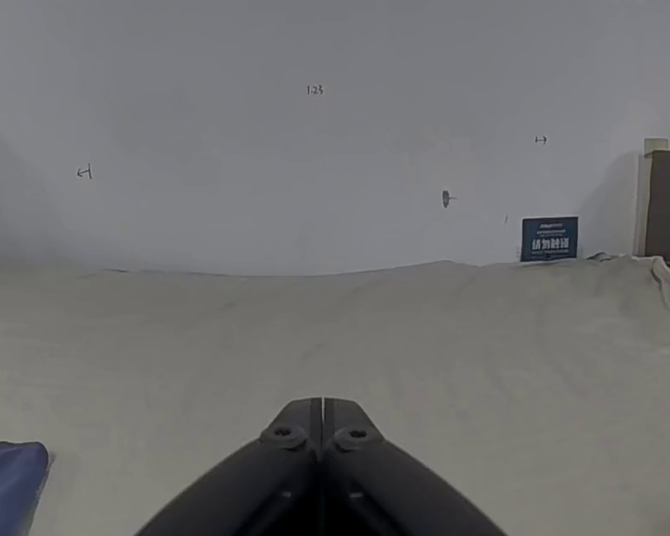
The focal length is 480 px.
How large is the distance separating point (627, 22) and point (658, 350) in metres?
1.001

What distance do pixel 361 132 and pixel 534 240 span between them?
56.8cm

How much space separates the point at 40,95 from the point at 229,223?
0.668 metres

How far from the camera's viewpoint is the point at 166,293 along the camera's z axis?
1.012 meters

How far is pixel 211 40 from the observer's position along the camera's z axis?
1.102 metres

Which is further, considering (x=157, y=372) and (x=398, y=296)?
(x=398, y=296)

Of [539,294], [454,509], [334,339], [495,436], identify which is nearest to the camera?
[454,509]

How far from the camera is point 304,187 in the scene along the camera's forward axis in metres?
1.213

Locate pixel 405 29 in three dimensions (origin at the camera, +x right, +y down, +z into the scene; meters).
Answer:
(0.184, -0.601, 1.106)

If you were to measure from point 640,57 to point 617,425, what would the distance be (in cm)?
114.6

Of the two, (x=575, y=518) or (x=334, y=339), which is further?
(x=334, y=339)

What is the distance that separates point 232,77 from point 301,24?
225 millimetres

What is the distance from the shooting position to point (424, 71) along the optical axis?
1.139m

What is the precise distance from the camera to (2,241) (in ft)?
4.056

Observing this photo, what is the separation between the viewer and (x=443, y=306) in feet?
3.087

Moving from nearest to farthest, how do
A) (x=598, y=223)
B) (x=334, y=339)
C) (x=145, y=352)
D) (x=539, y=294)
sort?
(x=145, y=352) → (x=334, y=339) → (x=539, y=294) → (x=598, y=223)

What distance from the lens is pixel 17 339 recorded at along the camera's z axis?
715 mm

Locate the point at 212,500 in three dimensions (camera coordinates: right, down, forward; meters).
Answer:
(-0.021, 0.041, 0.076)

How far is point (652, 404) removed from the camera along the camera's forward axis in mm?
537

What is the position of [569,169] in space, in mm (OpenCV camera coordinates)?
(655, -255, 1215)

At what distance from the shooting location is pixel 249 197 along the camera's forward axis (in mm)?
1216

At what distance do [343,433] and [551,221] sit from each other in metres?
1.310

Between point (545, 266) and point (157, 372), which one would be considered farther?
point (545, 266)
